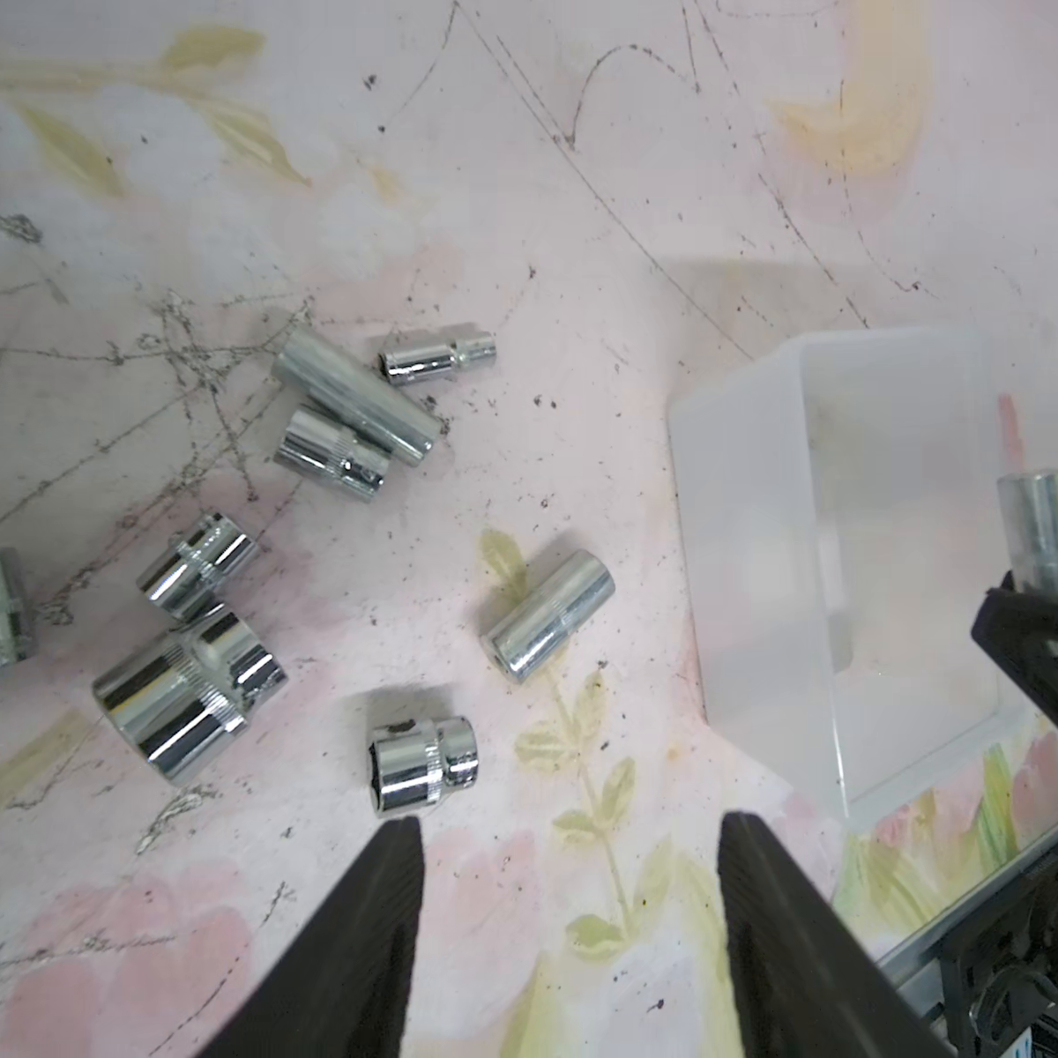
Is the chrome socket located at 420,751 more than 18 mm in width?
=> Yes.
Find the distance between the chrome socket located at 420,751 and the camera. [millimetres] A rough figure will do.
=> Around 172 mm.
